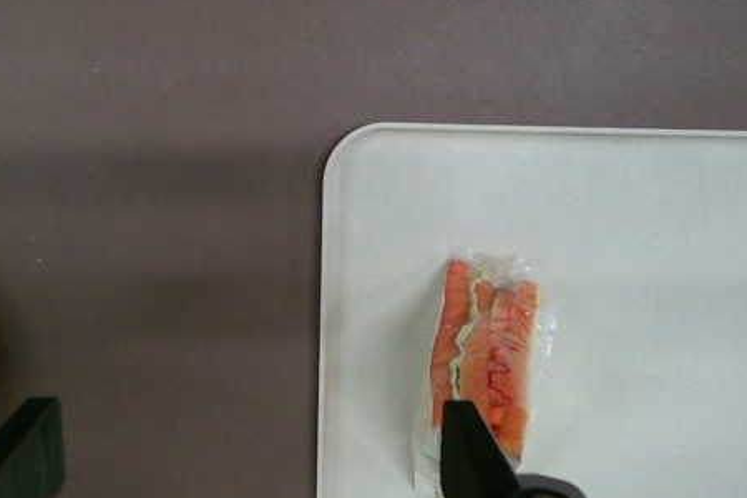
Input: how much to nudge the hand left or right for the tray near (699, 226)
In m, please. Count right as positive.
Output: 0.232
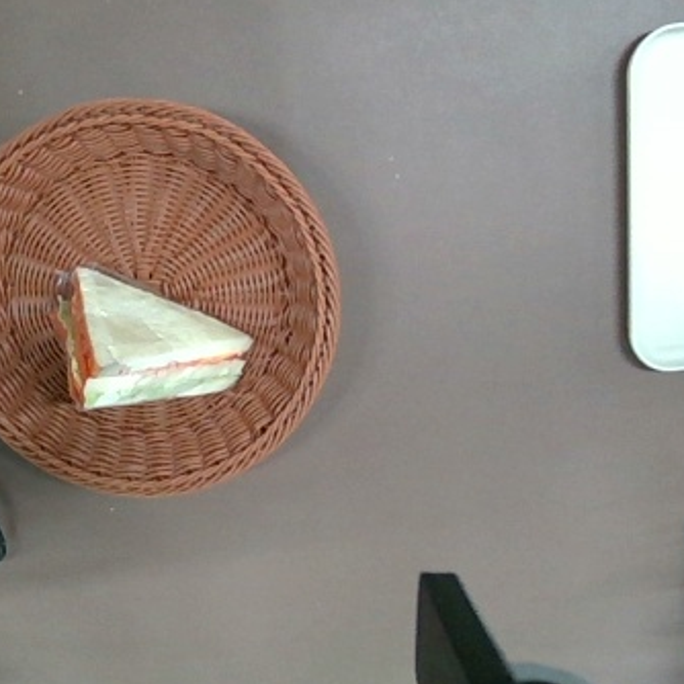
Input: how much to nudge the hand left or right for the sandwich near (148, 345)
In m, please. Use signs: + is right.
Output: -0.054
